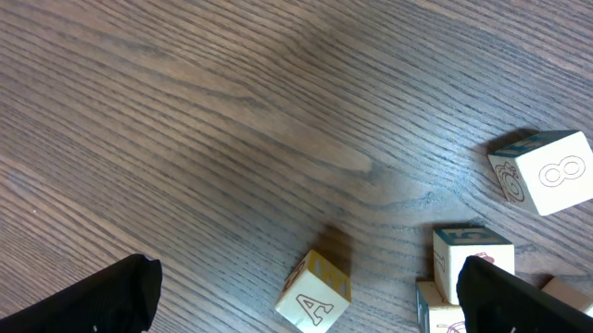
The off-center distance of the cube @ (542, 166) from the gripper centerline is 113 mm to the right.
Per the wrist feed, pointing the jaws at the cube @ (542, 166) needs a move up.
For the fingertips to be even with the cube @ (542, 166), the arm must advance 53 mm.
